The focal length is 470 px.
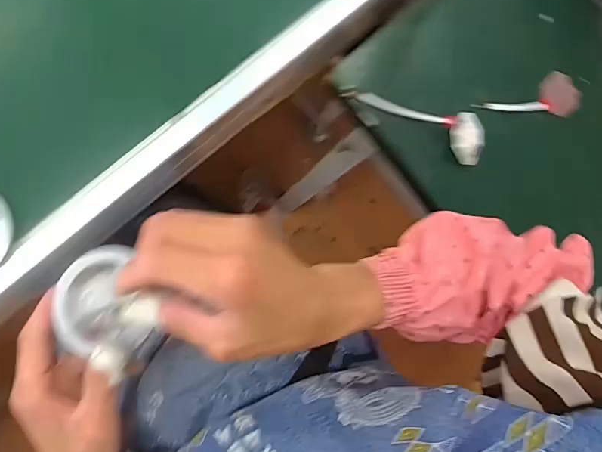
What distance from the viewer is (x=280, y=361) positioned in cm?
44.5

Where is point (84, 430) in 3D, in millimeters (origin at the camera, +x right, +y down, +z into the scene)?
(-125, 134, 251)

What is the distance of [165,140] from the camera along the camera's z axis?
38.0 centimetres

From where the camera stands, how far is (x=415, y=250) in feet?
1.095

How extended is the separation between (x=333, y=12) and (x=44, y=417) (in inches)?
17.09

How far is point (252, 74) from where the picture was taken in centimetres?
40.4

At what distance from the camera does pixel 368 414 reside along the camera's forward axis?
306 millimetres

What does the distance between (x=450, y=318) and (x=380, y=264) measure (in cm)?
6.5

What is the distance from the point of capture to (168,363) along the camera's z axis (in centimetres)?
46.5

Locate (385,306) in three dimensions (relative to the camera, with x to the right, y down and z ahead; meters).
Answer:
(0.057, 0.052, 0.302)

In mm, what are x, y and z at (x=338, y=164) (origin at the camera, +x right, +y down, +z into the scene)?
(56, -89, 686)

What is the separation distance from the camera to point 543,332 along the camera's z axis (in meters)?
0.290

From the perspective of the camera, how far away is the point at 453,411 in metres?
0.292

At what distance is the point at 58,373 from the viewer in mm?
289

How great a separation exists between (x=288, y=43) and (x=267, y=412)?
324mm
